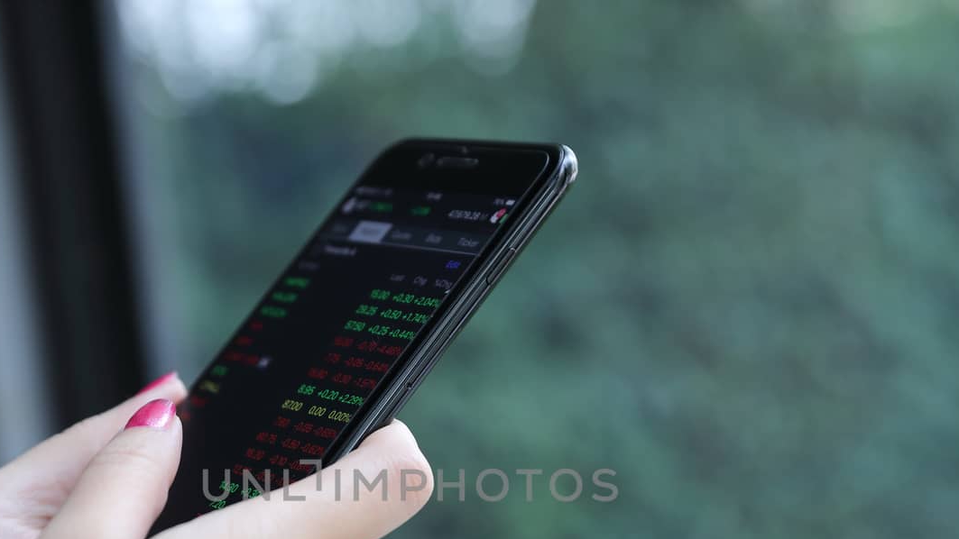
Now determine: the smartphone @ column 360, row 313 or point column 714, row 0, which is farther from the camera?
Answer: Point column 714, row 0
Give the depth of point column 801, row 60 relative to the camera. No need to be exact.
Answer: 49cm
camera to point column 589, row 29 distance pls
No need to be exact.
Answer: 53cm
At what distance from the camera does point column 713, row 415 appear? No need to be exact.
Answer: 53cm
